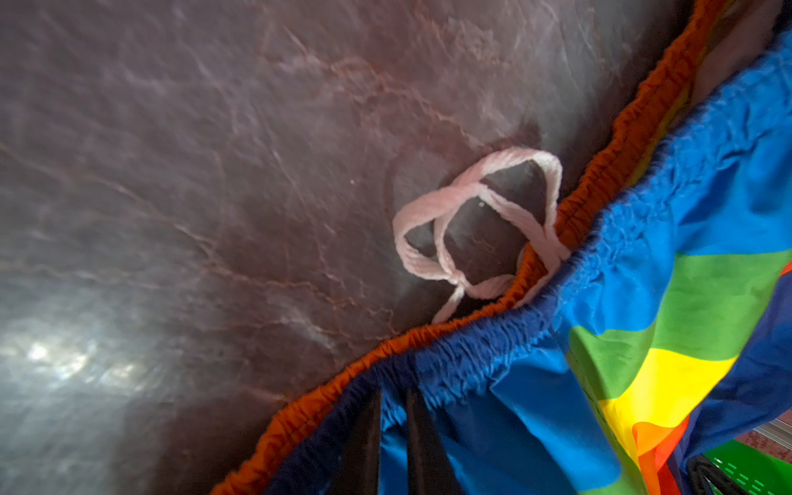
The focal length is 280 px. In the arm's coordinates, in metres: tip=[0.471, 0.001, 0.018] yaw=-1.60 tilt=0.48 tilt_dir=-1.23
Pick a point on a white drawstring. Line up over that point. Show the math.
White drawstring: at (438, 205)
Spot straight below the gripper: (391, 406)
Gap right in the image ≈ 0.021 m
Gap up in the image ≈ 0.061 m
Image right, in the arm's axes = (cos(yaw), sin(yaw)) = (cos(-1.60), sin(-1.60)) = (-0.029, -1.000)
Image up, in the arm's axes = (-sin(yaw), cos(yaw)) = (1.000, -0.029)
Move = gap right × image right + gap up × image up = 0.021 × (-0.029, -1.000) + 0.061 × (1.000, -0.029) = (0.060, -0.023) m
Target = tip + move = (0.471, 0.001) + (0.060, -0.023) = (0.531, -0.022) m
Length of the move = √(0.060² + (-0.023)²) = 0.064 m
Lined up before moving (within 0.02 m)? 0.064 ≥ 0.02, so no
